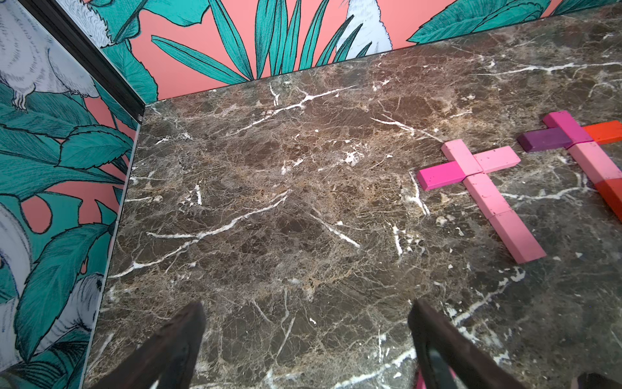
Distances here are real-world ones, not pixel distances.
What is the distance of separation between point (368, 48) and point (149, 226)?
56.8cm

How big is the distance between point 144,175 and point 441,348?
472 millimetres

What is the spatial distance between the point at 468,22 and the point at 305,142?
49.6 centimetres

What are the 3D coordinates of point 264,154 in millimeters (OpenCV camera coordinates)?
(-75, -58, 394)

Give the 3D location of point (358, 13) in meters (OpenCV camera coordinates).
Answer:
(0.112, -0.344, 0.457)

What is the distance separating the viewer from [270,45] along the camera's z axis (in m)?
0.471

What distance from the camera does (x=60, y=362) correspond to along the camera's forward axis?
280 millimetres

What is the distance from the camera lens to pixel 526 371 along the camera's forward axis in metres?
0.233

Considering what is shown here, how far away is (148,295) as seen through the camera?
0.986 ft

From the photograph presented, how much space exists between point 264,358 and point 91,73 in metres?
0.555

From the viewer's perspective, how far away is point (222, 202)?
1.168 ft

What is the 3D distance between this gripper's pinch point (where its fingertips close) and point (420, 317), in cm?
4.7

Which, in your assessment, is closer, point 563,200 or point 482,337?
point 482,337

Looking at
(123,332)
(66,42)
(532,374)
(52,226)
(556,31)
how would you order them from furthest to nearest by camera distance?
(556,31) → (66,42) → (52,226) → (123,332) → (532,374)

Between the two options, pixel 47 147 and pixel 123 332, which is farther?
pixel 47 147

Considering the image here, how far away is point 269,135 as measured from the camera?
414mm

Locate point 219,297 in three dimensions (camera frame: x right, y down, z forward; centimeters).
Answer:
(-11.5, 13.6, 29.1)

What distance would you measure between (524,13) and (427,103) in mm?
396

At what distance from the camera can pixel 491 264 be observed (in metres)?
0.282

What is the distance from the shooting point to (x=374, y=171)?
35.8cm

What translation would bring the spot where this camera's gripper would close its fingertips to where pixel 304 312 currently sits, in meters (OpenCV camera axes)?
(-0.002, 0.095, 0.180)

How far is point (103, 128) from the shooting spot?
423 mm

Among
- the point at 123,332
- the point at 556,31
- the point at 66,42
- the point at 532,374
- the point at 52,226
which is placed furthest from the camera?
the point at 556,31

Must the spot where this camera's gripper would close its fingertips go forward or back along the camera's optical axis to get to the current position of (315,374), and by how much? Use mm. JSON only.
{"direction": "forward", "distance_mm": 151}

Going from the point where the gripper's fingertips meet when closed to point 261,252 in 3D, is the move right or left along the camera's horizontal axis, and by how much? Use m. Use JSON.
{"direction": "left", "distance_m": 0.063}

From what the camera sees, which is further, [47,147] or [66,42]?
[66,42]

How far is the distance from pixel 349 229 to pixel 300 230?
7.2 cm
